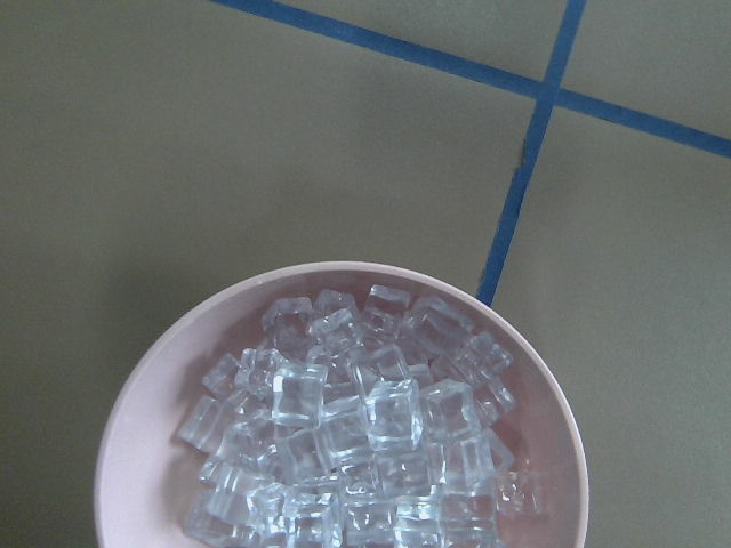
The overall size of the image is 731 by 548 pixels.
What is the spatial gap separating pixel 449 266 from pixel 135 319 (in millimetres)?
187

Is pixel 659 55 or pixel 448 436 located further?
pixel 659 55

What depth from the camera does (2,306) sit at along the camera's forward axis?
30.8 centimetres

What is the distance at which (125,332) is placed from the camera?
0.310 metres

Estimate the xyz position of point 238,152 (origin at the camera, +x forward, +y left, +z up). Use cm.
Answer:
(30.4, 7.4, 6.9)

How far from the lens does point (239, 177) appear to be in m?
0.305

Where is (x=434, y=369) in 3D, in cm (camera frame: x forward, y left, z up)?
(25.1, -3.2, -4.6)

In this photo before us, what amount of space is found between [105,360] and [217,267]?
86 mm

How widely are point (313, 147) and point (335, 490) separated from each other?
0.604ft

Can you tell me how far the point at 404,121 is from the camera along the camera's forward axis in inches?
11.98

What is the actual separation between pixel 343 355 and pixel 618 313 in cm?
17.3

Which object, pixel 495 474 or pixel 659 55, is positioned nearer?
pixel 495 474

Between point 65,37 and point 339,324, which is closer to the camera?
point 339,324

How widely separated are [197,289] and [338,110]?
5.23 inches

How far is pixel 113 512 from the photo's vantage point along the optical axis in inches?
8.73

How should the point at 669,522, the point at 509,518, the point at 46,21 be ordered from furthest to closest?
the point at 669,522
the point at 46,21
the point at 509,518

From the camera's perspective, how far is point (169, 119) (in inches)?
11.90

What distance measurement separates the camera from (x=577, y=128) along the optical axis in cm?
30.6

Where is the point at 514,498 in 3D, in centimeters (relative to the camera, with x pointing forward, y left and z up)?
(24.6, -6.9, -10.5)

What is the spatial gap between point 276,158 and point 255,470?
6.69 inches

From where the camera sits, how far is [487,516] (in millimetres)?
249

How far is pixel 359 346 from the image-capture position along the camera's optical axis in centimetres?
25.2

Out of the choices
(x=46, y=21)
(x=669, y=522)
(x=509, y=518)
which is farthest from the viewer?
(x=669, y=522)
